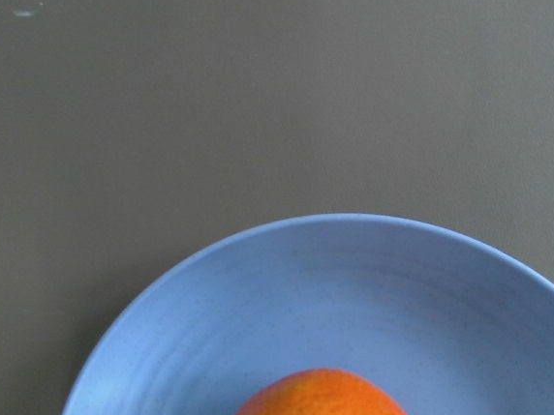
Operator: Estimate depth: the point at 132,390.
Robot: Looks like 184mm.
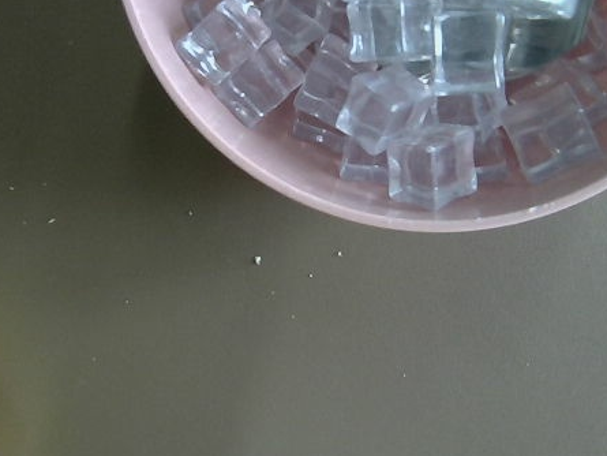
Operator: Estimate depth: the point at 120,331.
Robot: Looks like 295mm.
